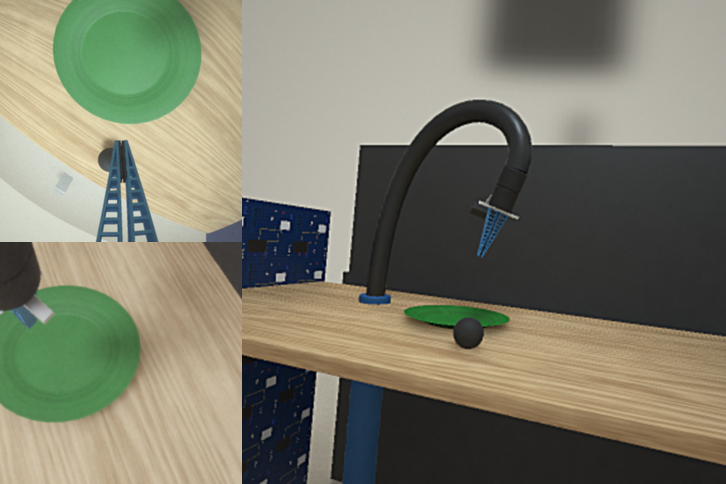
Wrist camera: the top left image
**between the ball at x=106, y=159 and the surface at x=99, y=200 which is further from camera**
surface at x=99, y=200

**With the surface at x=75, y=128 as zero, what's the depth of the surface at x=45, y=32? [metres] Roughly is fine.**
-0.11

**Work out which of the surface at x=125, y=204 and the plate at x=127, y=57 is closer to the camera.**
plate at x=127, y=57

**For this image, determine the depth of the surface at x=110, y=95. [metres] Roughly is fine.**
0.29

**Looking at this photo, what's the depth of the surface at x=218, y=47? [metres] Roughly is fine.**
0.20

